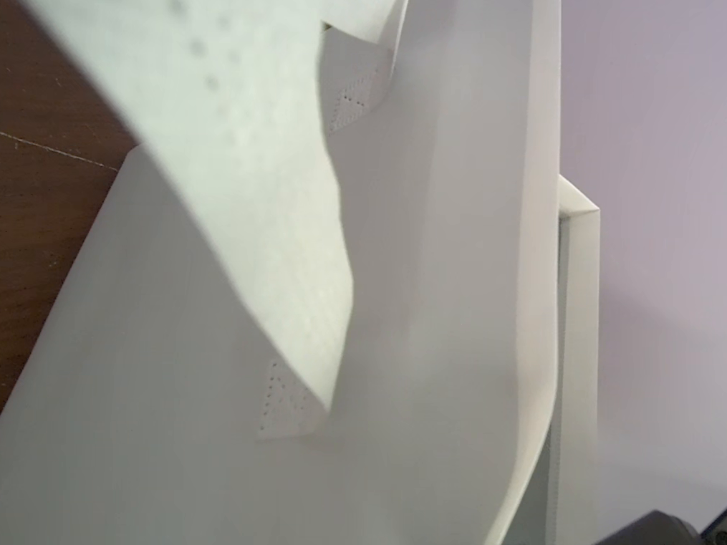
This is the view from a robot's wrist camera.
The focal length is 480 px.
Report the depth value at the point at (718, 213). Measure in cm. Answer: 50.1
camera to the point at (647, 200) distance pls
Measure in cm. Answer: 55.5
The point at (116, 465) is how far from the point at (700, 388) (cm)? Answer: 60.3
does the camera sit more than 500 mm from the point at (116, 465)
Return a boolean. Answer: False
